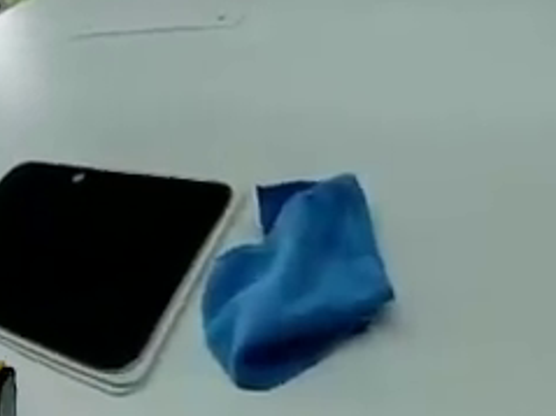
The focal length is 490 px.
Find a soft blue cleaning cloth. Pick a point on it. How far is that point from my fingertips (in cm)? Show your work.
Where the fingertips would meet: pixel (311, 358), depth ≈ 12.8 cm
Soft blue cleaning cloth: pixel (287, 296), depth ≈ 23.1 cm
Forward = object depth - fingertip depth = 23.1 - 12.8 = 10.3 cm
Right of the fingertips ≈ -0.3 cm
Down from the fingertips ≈ 1.2 cm
Total distance = sqrt(forward^2 + right^2 + down^2) = sqrt(10.3^2 + (-0.3)^2 + 1.2^2) = 10.4 cm
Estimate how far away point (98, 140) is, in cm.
42.9
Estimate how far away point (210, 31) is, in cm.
61.9
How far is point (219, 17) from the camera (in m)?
0.664
